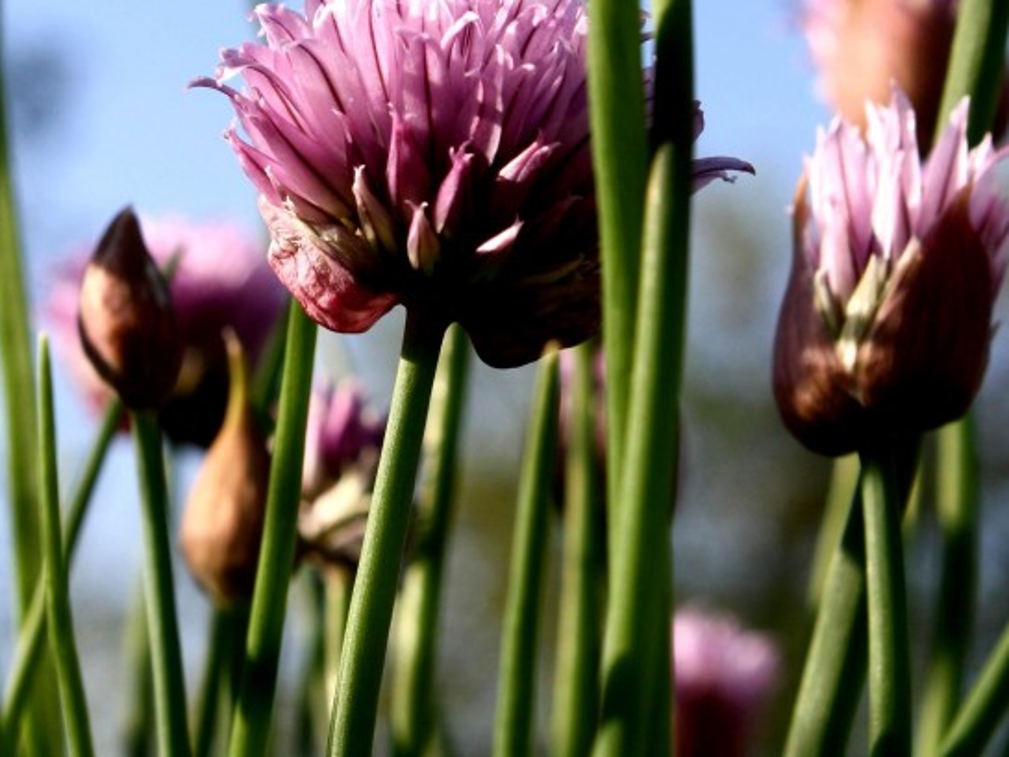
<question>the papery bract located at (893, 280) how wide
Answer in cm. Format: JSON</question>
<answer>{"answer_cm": 1}</answer>
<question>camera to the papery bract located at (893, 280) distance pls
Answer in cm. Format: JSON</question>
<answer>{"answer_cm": 16}</answer>
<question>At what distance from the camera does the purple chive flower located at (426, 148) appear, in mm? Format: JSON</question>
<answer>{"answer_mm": 158}</answer>
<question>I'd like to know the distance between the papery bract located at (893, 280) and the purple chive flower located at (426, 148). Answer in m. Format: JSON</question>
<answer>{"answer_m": 0.03}</answer>
